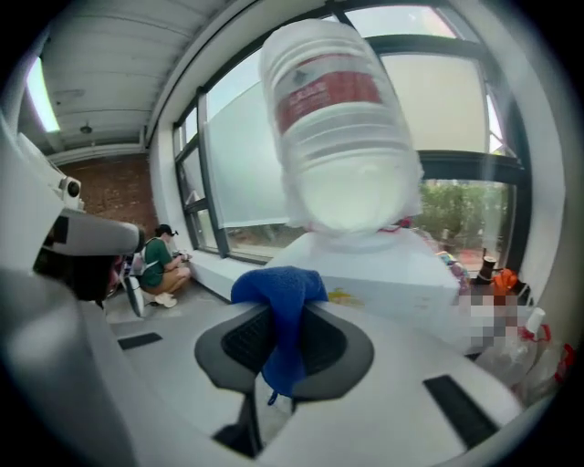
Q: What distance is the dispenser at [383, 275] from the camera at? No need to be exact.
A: About 15 centimetres.
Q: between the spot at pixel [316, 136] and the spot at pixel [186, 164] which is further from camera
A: The spot at pixel [186, 164] is more distant.
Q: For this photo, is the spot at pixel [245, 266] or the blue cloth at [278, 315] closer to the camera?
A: The blue cloth at [278, 315].
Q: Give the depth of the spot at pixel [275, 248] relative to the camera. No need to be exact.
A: Somewhere near 134 centimetres.
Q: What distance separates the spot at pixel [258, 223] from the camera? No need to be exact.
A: Looks like 124 centimetres.
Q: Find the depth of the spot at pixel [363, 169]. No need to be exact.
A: I'd say 16 centimetres.
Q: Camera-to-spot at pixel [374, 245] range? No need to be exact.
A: 21 centimetres, roughly.
